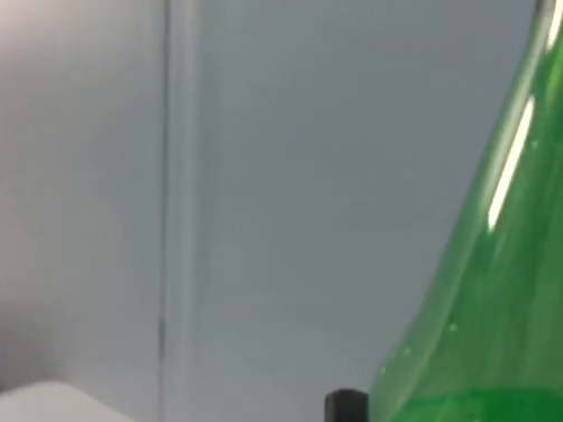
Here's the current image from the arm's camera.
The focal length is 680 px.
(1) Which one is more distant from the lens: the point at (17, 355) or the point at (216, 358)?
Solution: the point at (17, 355)
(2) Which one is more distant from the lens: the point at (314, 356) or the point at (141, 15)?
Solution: the point at (141, 15)
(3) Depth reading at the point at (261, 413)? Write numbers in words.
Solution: six hundred eighty-four millimetres
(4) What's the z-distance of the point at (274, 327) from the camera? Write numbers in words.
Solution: six hundred sixty-seven millimetres
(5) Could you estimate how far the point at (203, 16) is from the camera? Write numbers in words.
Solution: six hundred ninety-six millimetres
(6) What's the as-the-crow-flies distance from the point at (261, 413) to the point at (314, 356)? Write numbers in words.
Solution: one hundred millimetres
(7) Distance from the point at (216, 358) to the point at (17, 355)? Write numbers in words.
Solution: four hundred twenty-two millimetres
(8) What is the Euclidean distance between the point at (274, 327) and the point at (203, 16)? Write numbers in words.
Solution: three hundred eighteen millimetres
